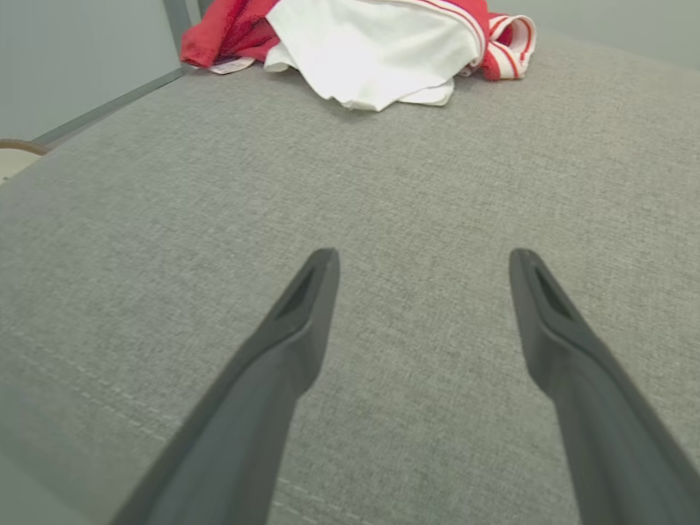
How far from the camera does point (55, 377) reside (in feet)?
0.625

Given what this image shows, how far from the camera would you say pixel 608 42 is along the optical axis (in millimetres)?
631

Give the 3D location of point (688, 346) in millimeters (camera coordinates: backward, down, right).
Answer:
(-162, 36, 141)

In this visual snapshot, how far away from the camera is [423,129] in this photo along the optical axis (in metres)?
0.257

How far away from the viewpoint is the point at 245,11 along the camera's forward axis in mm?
325

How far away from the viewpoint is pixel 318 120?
0.880 feet

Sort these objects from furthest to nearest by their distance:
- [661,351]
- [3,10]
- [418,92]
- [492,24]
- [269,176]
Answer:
[3,10], [492,24], [418,92], [269,176], [661,351]

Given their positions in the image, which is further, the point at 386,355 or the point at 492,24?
the point at 492,24

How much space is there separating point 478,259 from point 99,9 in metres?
0.799

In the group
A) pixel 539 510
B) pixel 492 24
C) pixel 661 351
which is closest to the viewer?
pixel 539 510

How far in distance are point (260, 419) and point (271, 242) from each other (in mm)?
142

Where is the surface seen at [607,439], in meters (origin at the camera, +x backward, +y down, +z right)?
(-0.060, 0.026, 0.038)

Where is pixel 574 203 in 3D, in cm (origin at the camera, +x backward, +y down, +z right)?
(-21.3, -3.2, 11.9)

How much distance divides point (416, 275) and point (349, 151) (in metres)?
0.094

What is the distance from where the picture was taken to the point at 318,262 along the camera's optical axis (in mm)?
100

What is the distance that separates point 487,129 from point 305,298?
0.698 feet

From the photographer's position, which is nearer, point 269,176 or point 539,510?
point 539,510

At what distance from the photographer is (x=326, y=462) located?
0.524 ft

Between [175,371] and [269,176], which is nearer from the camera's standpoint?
[175,371]

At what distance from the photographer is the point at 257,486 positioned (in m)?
0.069

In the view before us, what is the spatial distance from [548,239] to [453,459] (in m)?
0.111

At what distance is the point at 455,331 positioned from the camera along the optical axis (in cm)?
17.6

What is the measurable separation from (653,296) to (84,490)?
0.259 meters
